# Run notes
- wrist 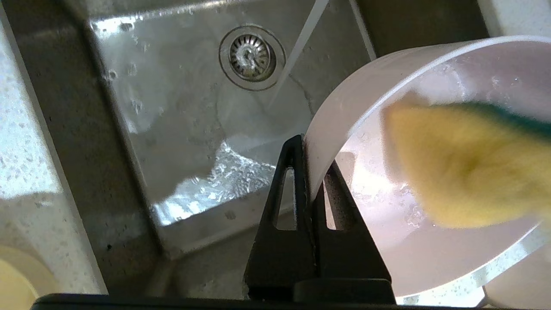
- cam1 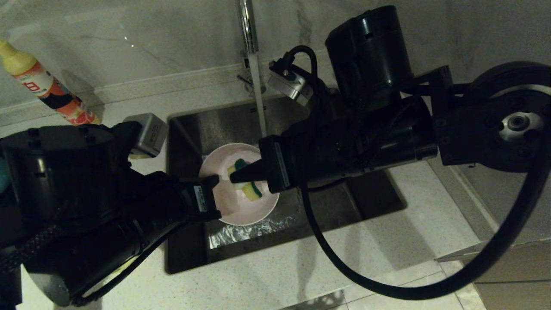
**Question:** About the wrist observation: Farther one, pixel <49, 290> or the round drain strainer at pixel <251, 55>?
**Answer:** the round drain strainer at pixel <251, 55>

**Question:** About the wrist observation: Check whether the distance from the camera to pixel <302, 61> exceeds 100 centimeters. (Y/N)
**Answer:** N

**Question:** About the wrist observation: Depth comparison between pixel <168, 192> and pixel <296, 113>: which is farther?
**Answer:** pixel <296, 113>

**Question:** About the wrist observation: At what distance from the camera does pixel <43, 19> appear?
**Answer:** 29.2 centimeters

